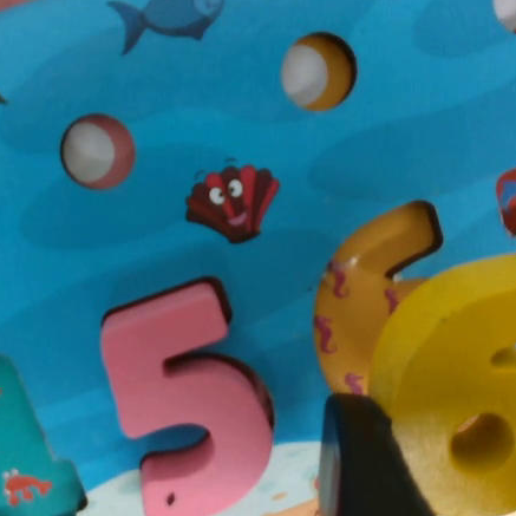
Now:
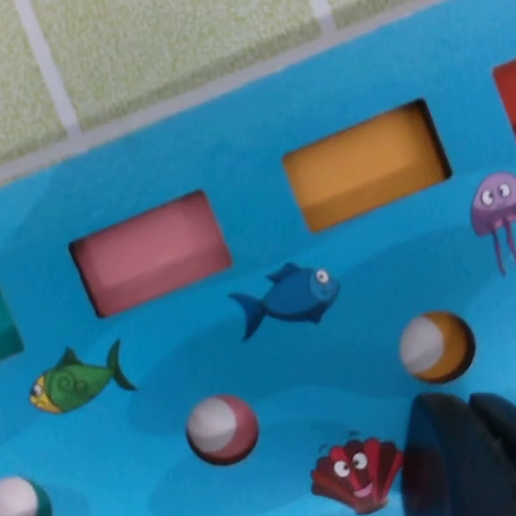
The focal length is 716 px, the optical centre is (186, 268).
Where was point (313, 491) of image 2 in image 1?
[187, 218]
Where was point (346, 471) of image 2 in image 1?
[221, 198]
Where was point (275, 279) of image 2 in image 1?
out of view
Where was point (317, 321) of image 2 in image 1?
[199, 38]
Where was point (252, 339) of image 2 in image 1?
[130, 55]
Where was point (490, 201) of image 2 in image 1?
out of view
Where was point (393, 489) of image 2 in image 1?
[267, 218]
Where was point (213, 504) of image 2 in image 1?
[86, 228]
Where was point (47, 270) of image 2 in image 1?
out of view
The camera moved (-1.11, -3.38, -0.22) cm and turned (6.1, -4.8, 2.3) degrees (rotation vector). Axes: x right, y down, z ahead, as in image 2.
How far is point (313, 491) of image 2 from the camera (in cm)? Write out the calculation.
Same point in image 1: (187, 218)
Lens distortion: small
With the camera's turn undone = (187, 218) rotated by (-6.1, 4.8, -2.3) degrees = (247, 293)
Disparity in y = 293 - 491 = -198 px
Pixels from centre = 293 - 268 = 25 px
Depth = (focal length × move down - pixels from centre × move ahead) / disparity = (716 × (-3.38) - 25 × (-0.22)) / (-198) = (-2420.08 - (-5.5)) / (-198) = -2414.58 / (-198) = 12.2 cm
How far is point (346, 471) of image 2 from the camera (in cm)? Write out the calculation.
Same point in image 1: (221, 198)
Lens distortion: small
With the camera's turn undone = (221, 198) rotated by (-6.1, 4.8, -2.3) degrees = (280, 272)
Disparity in y = 272 - 471 = -199 px
Pixels from centre = 272 - 268 = 4 px
Depth = (focal length × move down - pixels from centre × move ahead) / disparity = (716 × (-3.38) - 4 × (-0.22)) / (-199) = (-2420.08 - (-0.88)) / (-199) = -2419.2 / (-199) = 12.2 cm
